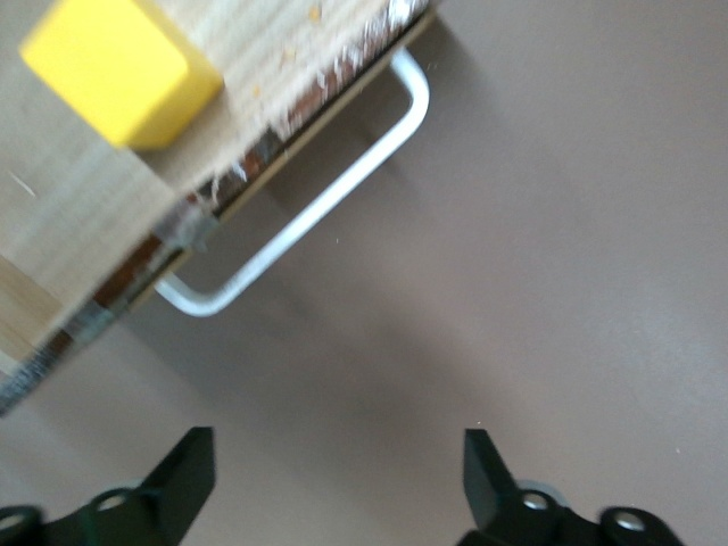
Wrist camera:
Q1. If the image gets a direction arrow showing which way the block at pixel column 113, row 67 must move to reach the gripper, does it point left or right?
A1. Right.

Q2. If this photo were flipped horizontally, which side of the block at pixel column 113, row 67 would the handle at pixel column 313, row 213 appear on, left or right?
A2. Left.

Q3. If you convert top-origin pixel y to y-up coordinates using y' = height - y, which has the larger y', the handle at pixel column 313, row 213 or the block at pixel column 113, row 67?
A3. The block.

